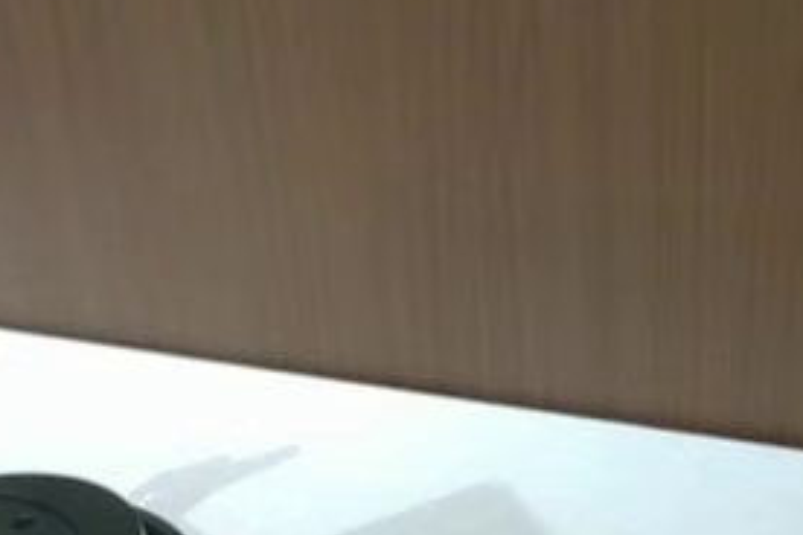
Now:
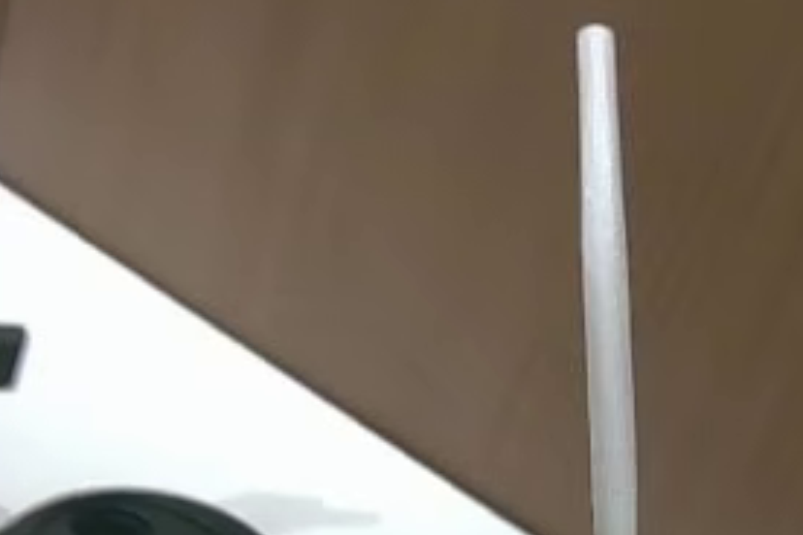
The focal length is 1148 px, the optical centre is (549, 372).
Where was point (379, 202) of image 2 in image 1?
[158, 128]
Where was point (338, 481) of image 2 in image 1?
[243, 431]
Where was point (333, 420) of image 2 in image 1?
[218, 376]
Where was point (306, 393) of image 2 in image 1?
[181, 363]
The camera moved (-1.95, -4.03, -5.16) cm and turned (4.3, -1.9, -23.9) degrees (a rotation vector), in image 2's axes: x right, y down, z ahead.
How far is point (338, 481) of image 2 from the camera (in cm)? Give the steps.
Match in image 1: (243, 431)
Lens distortion: small
Corrected for the turn = (243, 431) rotated by (-4.3, 1.9, 23.9) degrees = (266, 394)
Parallax in y = 394 - 481 = -87 px
Pixels from centre = 394 - 372 = 22 px
Depth = (focal length × move down - pixels from centre × move ahead) / parallax = (1148 × (-4.03) - 22 × (-5.16)) / (-87) = (-4626.44 - (-113.52)) / (-87) = -4512.92 / (-87) = 51.9 cm
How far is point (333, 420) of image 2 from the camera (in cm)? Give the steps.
Match in image 1: (218, 376)
Lens distortion: small
Corrected for the turn = (218, 376) rotated by (-4.3, 1.9, 23.9) degrees = (267, 334)
Parallax in y = 334 - 420 = -86 px
Pixels from centre = 334 - 372 = -38 px
Depth = (focal length × move down - pixels from centre × move ahead) / parallax = (1148 × (-4.03) - (-38) × (-5.16)) / (-86) = (-4626.44 - 196.08) / (-86) = -4822.52 / (-86) = 56.1 cm
